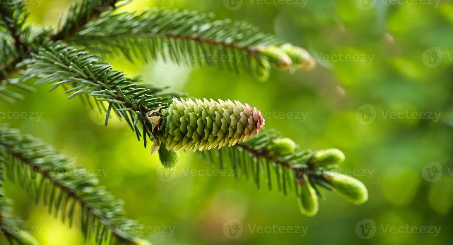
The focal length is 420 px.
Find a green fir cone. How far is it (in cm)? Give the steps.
Pixel: (209, 124)
Edge pixels: (166, 127), (263, 120)
Apparent span = √((263 − 166)² + (127 − 120)²) = 97 px
Real span ≈ 4.9 cm
Distance from the camera = focal length × real span ÷ apparent span = 420 × 4.9 ÷ 97 = 21.2 cm
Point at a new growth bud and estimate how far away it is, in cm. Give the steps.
Pixel: (348, 187)
Edge pixels: (325, 174), (367, 199)
Apparent span = √((367 − 325)² + (199 − 174)²) = 49 px
Real span ≈ 3.3 cm
Distance from the camera = focal length × real span ÷ apparent span = 420 × 3.3 ÷ 49 = 28.3 cm
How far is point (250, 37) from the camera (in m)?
0.34
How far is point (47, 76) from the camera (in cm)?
24.0
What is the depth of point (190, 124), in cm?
20.9
